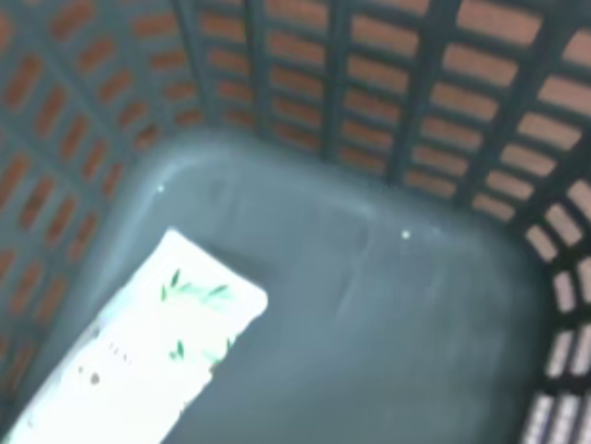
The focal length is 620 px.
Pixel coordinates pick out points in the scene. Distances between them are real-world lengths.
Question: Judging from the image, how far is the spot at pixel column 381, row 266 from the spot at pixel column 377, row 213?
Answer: Approx. 2.8 centimeters

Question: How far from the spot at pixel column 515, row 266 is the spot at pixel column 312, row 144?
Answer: Approx. 11.7 centimeters

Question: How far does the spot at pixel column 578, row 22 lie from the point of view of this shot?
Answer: Approx. 19.3 centimeters

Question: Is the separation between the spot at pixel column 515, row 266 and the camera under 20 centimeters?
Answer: No

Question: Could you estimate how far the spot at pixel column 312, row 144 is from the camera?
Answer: Approx. 31.8 centimeters

